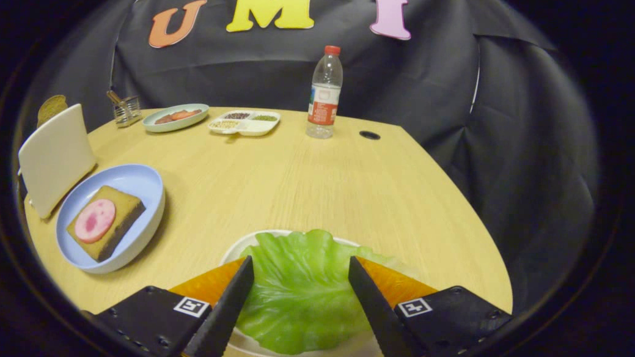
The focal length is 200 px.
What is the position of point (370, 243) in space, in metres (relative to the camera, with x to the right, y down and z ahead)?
(0.058, 0.081, 0.199)

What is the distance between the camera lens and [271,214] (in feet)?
0.73

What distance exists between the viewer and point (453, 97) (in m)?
0.61

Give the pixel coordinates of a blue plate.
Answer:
(142, 185)

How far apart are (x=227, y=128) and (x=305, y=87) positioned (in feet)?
1.32

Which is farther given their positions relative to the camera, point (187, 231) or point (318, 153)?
point (318, 153)

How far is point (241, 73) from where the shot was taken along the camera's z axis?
616mm

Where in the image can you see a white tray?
(255,344)

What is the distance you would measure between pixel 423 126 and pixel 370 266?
798 millimetres

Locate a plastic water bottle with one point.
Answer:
(324, 93)

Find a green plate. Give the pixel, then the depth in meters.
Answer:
(175,117), 0.461 meters

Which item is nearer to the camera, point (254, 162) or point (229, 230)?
point (229, 230)

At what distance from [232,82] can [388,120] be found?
0.66m

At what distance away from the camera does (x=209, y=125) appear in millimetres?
412

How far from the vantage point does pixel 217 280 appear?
0.316 feet

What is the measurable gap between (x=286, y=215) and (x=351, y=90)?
2.103 feet

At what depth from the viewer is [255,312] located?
0.343 feet

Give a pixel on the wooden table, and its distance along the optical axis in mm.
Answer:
(310, 182), 284 mm

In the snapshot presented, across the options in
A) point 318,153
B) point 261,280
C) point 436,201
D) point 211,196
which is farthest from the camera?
point 318,153

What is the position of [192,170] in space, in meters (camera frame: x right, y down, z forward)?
(-0.210, -0.015, 0.285)

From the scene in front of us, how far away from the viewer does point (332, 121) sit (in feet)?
1.36

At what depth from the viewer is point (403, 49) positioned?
0.54 meters

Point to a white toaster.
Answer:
[54, 158]
